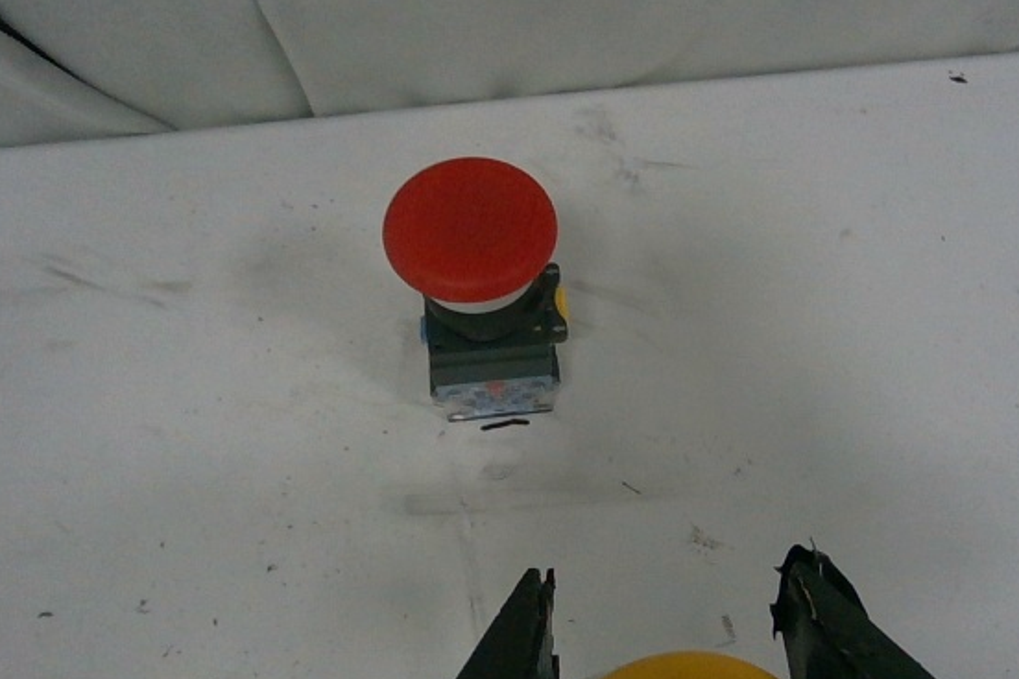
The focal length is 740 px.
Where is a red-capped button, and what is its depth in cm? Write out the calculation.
Location: (469, 235)
Opposite edges: (384, 229), (556, 229)
Size in the image = 556 − 384 = 172 px
Physical size ≈ 3.8 cm
Depth = focal length × physical size ÷ size in the image = 740 × 3.8 ÷ 172 = 16.3 cm
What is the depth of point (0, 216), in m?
0.252
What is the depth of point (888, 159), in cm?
27.1
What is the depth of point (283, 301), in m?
0.240
